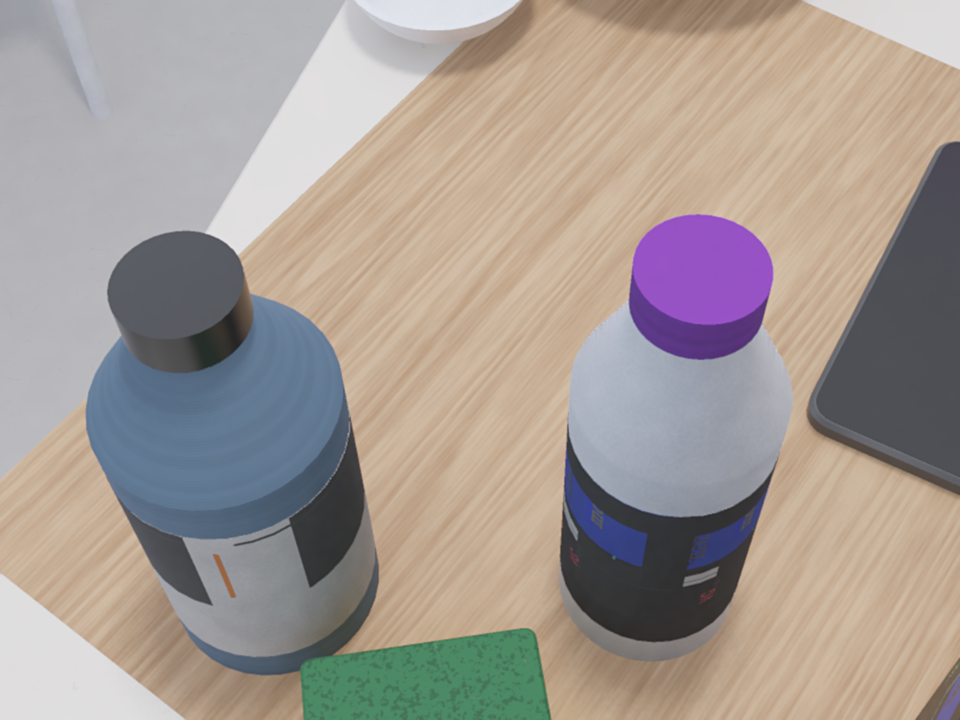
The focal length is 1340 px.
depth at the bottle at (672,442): 305 mm
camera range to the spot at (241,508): 316 mm
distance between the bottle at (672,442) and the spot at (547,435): 142 mm
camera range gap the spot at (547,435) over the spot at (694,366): 151 mm
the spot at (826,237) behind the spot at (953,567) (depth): 75 mm
